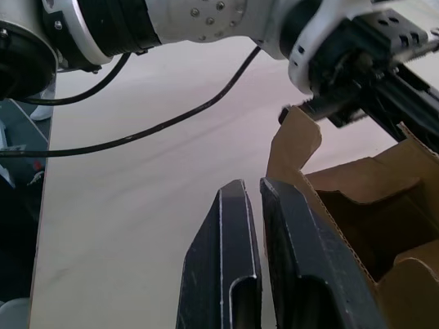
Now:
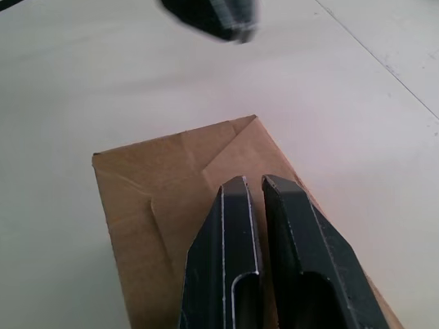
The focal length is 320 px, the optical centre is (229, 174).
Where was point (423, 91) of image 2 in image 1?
out of view
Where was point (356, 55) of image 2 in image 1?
hidden
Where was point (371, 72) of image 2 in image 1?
hidden
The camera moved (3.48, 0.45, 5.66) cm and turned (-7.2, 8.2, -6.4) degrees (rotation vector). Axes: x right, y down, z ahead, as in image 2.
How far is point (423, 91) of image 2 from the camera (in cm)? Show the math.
Match in image 1: out of view, so can't triangulate
Estimated depth ≈ 25.3 cm
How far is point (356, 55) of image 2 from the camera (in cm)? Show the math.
Match in image 1: hidden, so can't triangulate
Estimated depth ≈ 28.8 cm
